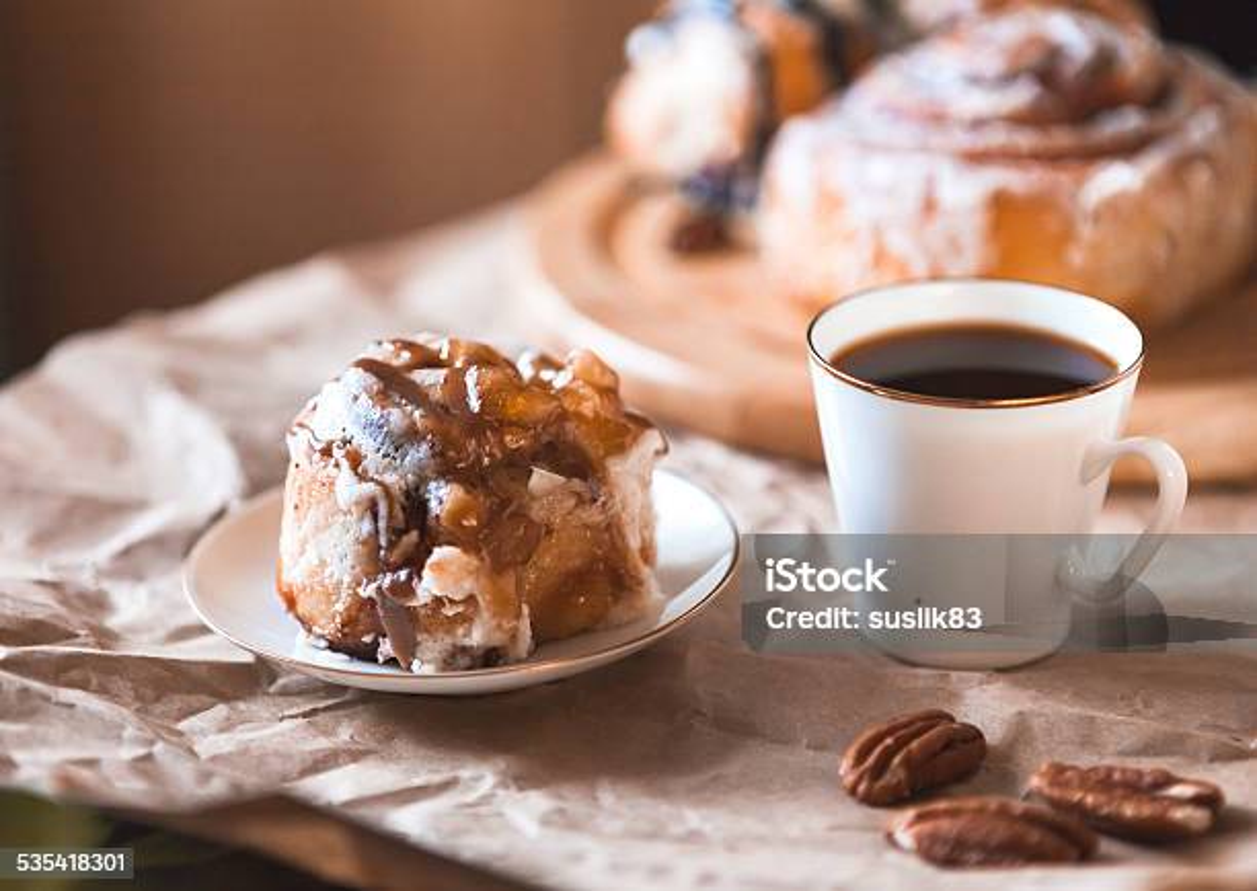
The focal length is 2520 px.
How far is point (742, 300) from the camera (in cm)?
66.6
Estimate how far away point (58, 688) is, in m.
0.483
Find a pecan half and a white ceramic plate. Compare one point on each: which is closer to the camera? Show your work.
Pecan half: at (991, 834), depth ≈ 43.3 cm
White ceramic plate: at (274, 635), depth ≈ 48.6 cm
Depths: 43.3 < 48.6
Answer: pecan half
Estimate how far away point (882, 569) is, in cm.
50.0
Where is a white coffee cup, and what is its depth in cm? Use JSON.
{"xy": [988, 444], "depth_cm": 47.8}
